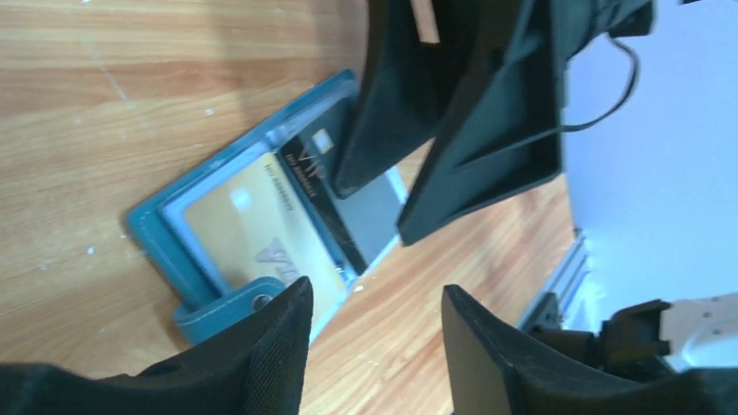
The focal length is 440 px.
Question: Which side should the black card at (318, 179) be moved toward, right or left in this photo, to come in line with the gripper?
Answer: right

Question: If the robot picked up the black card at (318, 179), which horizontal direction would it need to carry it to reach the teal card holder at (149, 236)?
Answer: left

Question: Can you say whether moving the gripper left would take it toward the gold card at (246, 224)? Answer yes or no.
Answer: yes

